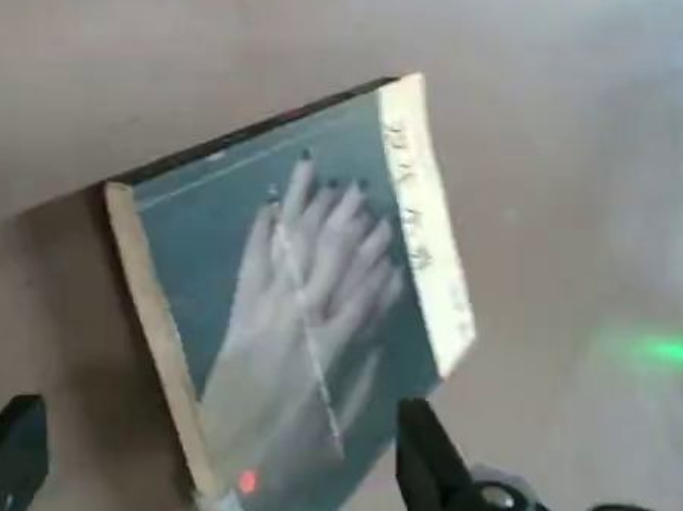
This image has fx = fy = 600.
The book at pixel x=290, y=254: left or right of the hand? Right.
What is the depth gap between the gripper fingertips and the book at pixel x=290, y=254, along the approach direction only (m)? 0.084 m.
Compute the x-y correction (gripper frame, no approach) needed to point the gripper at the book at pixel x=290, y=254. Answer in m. Right: 0.020 m, then up: 0.024 m.
